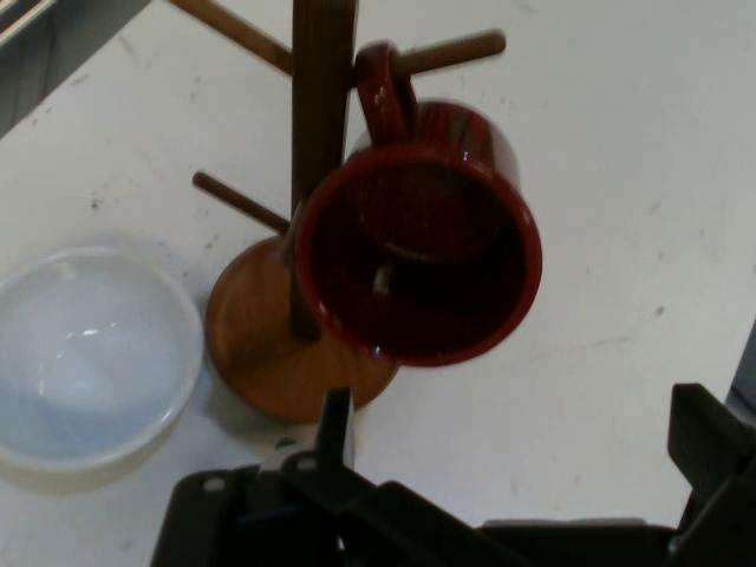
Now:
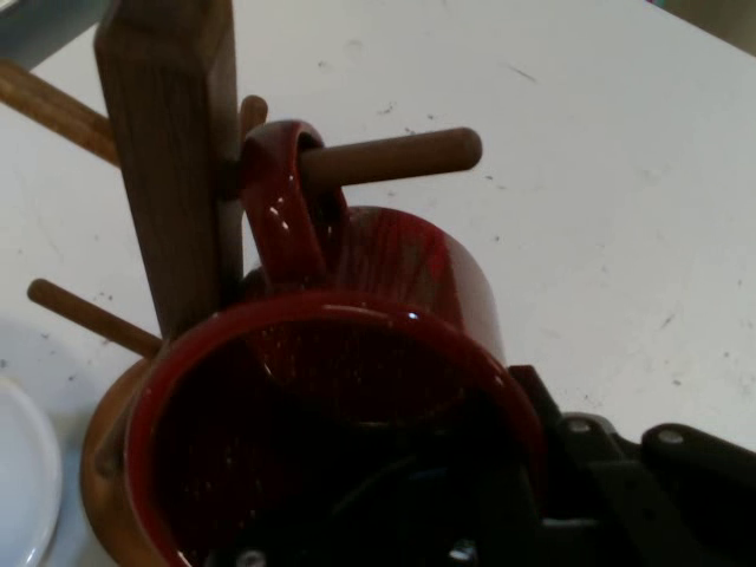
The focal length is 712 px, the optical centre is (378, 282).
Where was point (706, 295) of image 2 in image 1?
[686, 184]
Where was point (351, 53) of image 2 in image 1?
out of view
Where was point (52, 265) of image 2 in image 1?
[159, 189]
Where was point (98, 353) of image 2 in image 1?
[206, 253]
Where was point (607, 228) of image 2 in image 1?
[603, 135]
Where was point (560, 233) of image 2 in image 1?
[563, 141]
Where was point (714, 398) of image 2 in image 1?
[692, 263]
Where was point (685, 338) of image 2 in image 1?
[669, 218]
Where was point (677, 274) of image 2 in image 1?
[662, 168]
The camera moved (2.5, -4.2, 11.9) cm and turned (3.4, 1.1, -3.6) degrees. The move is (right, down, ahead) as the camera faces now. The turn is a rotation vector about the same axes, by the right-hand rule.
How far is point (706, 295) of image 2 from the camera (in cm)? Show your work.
In image 1: (686, 184)
Lens distortion: small
With the camera's turn undone = (686, 184) rotated by (-3.4, -1.1, 3.6) degrees = (672, 246)
Parallax in y = 246 − 295 = -49 px
Pixels from centre = 246 − 282 = -36 px
Depth = (focal length × move down − pixels from centre × move ahead) ÷ parallax = (712 × (-4.2) − (-36) × 11.9) ÷ (-49) = (-2990.4 − (-428.4)) ÷ (-49) = -2562 ÷ (-49) = 52.3 cm
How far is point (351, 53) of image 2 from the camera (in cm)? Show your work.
In image 1: out of view, so can't triangulate
Estimated depth ≈ 59.8 cm
